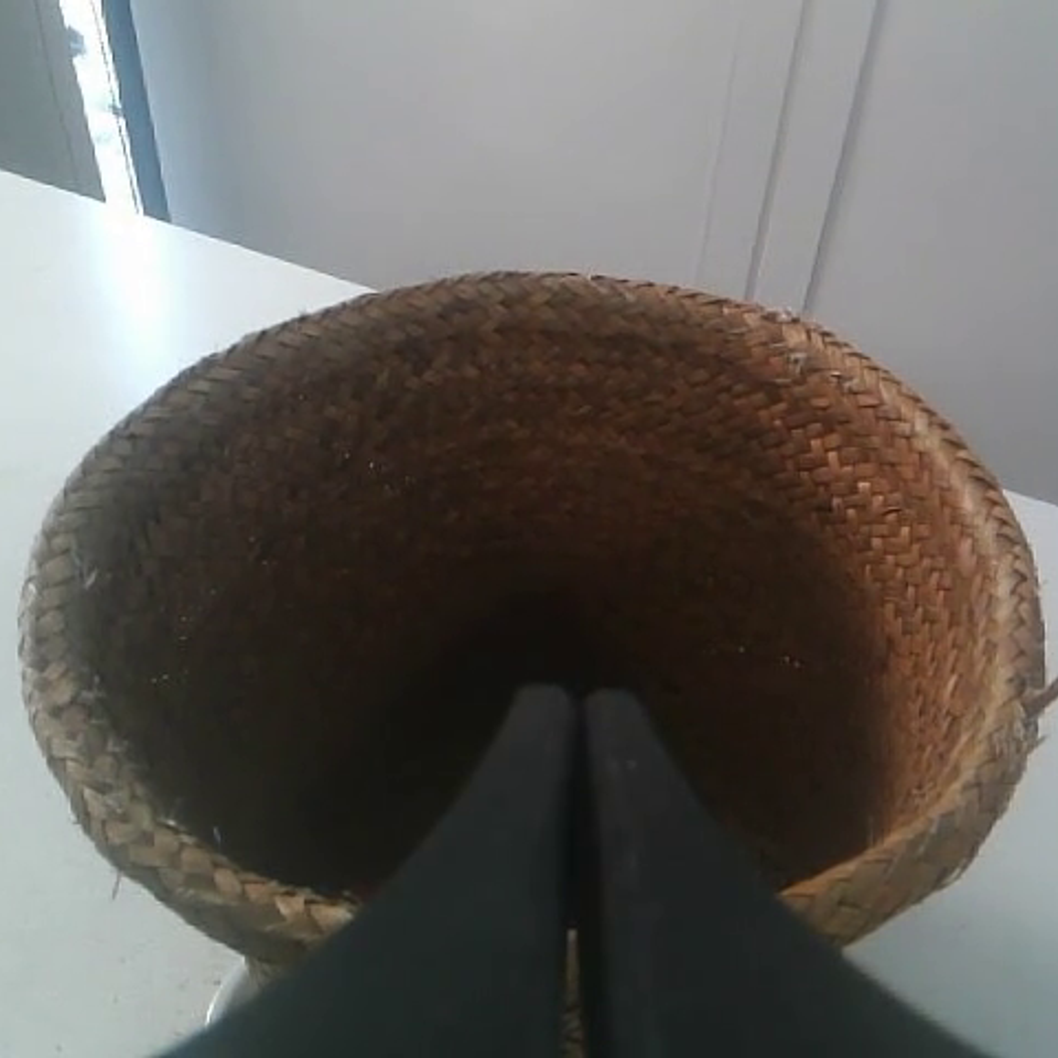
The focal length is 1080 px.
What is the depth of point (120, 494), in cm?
30.1
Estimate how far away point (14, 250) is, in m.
0.84
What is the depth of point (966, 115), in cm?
111.2
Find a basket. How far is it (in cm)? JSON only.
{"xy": [845, 505], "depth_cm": 36.8}
